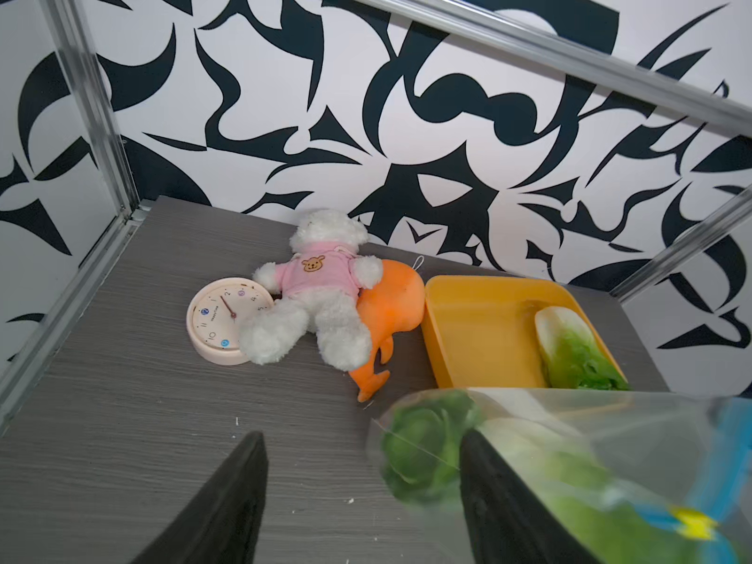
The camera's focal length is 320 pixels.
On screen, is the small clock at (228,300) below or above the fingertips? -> above
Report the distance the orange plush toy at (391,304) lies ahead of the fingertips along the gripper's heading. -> 35.5 centimetres
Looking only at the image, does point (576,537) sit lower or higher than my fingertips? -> lower
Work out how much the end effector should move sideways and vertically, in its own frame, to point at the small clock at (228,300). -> 19.5 centimetres to the left, then 16.4 centimetres down
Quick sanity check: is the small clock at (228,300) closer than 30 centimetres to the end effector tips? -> no
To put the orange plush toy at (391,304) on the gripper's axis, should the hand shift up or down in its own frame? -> down
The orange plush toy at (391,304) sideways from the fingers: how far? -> 5.3 centimetres to the right
